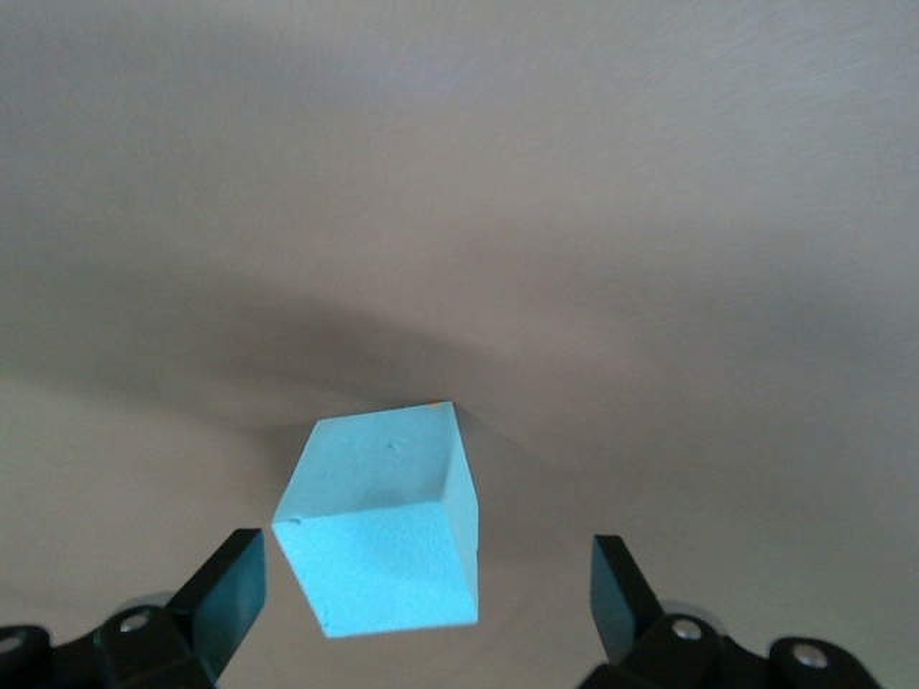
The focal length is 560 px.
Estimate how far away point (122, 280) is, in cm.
20.5
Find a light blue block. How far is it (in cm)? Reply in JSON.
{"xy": [375, 524], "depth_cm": 17.5}
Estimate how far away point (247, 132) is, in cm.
18.0
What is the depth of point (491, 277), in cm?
19.9
